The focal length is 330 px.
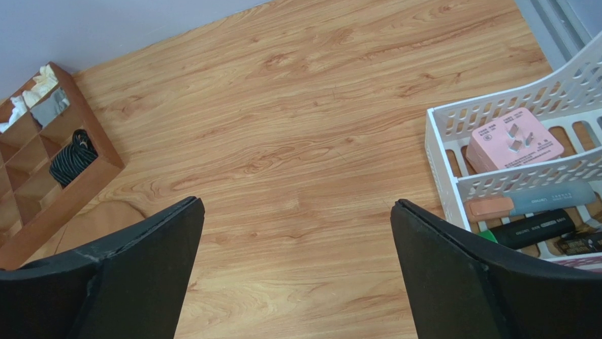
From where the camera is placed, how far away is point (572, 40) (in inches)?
16.05

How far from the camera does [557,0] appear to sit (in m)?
0.433

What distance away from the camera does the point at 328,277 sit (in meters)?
0.392

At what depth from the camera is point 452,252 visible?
0.087 metres

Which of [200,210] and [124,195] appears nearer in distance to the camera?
[200,210]

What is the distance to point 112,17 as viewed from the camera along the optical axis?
24.15 inches

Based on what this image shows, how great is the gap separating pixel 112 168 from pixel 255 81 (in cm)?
28.5

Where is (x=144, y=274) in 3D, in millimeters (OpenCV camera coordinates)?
(-46, 31, 95)

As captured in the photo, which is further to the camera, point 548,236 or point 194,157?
point 194,157

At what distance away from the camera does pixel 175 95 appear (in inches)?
23.30

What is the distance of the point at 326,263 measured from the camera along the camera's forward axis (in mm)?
399

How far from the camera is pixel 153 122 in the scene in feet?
1.909

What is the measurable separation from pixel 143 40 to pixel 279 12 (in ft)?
0.978

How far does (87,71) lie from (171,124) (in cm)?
31.6

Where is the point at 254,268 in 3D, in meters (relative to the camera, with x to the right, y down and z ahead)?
(-0.060, 0.127, 0.423)

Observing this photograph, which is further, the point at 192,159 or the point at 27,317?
the point at 192,159

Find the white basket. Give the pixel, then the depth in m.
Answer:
(437, 140), 0.326 m

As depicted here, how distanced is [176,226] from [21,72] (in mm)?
852

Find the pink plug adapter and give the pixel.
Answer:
(513, 146)
